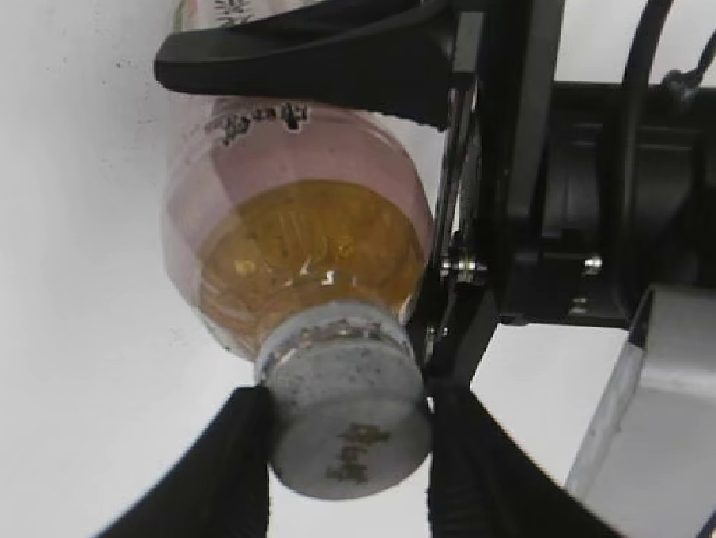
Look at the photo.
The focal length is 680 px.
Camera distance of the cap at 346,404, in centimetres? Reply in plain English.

From the viewpoint of this photo, the cap at 346,404 is 11.1 cm away.

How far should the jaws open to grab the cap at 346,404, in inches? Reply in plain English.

To grasp the cap at 346,404, the gripper must open about 1.0 in.

